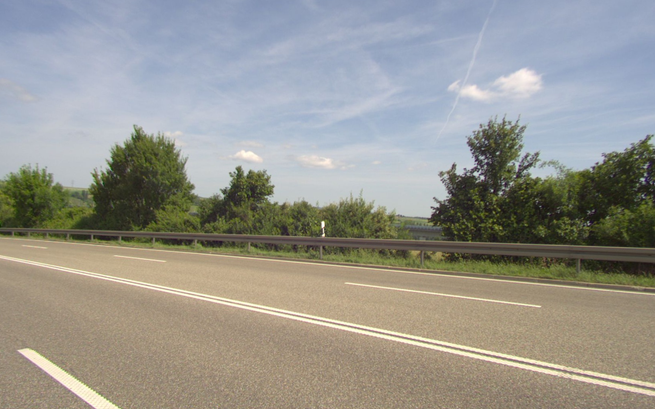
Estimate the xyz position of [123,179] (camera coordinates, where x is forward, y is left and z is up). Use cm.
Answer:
(2900, 1520, 179)

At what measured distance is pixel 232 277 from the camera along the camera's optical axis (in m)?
10.4

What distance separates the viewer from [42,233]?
31.5m

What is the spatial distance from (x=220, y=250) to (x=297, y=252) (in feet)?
12.5

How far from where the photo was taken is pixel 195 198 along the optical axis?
100 ft

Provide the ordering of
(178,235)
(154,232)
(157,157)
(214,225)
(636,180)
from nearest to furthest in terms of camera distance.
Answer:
(636,180)
(178,235)
(214,225)
(154,232)
(157,157)

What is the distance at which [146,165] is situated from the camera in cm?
2678

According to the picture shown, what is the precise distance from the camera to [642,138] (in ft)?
41.2

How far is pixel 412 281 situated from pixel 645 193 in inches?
299

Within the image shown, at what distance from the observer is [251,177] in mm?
23373

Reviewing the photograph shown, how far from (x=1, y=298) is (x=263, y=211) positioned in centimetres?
1559

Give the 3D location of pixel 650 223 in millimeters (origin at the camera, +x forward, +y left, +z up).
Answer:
(11177, -8505, -496)

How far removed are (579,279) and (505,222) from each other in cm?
390

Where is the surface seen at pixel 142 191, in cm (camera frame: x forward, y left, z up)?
(2809, 1336, 89)

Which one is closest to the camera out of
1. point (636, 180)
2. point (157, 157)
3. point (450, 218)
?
point (636, 180)

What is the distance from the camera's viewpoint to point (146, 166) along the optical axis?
2668cm

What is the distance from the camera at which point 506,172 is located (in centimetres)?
1399

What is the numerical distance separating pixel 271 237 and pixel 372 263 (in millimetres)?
4835

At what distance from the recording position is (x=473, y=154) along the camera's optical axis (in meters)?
14.5

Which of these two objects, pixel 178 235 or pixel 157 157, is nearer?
pixel 178 235

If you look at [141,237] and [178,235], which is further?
[141,237]

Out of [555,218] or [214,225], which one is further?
[214,225]

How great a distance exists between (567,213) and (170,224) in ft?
71.7
